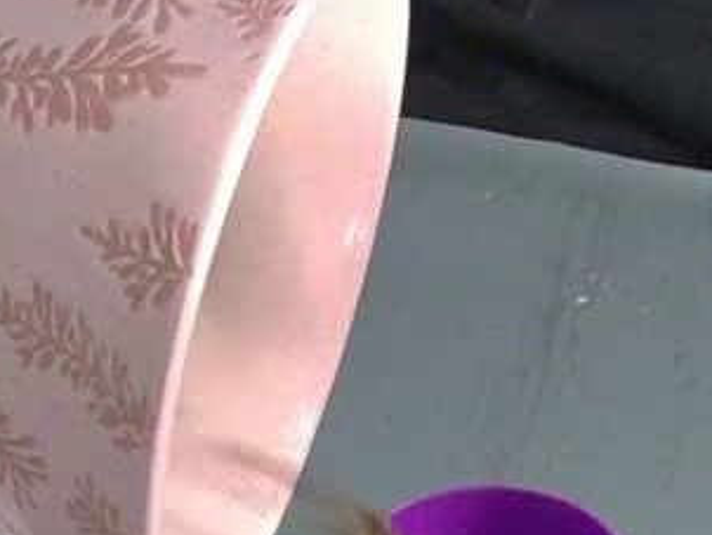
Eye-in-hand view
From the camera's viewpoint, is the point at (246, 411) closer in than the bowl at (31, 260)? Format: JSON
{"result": false}

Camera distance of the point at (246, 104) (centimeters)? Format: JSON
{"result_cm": 11.7}

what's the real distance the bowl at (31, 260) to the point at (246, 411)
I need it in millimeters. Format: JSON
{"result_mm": 111}

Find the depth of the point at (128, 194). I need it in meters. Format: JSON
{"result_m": 0.118}

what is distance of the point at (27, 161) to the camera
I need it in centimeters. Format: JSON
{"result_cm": 12.4}

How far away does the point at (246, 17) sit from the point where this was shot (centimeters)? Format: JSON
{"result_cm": 12.4}

